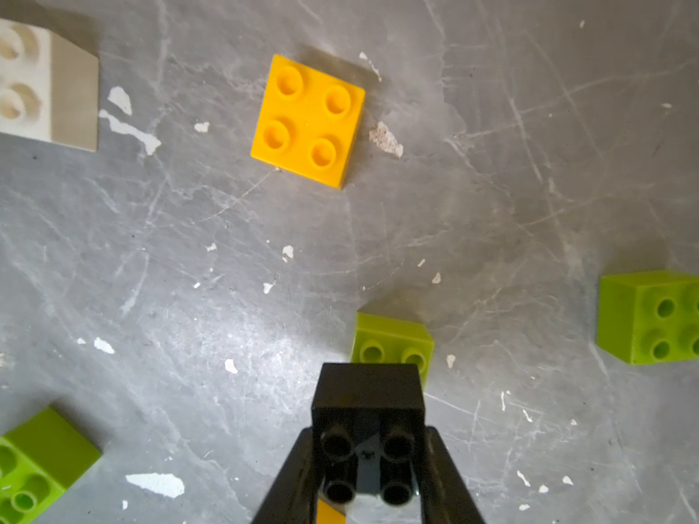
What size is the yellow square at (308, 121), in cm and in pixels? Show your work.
Physical span ≈ 3.2 cm
Edge pixels: (261, 109), (354, 134)
Span in pixels = √((354 - 261)² + (134 - 109)²) = 96 px
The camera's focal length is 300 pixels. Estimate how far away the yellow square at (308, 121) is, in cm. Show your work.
Depth = focal length · physical span / span in pixels = 300 · 3.2 / 96 = 10.0 cm
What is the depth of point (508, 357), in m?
0.142
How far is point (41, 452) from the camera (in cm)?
12.5
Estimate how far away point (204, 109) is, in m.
0.118
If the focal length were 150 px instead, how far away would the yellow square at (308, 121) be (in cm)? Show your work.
Depth = focal length · physical span / span in pixels = 150 · 3.2 / 96 = 5.0 cm
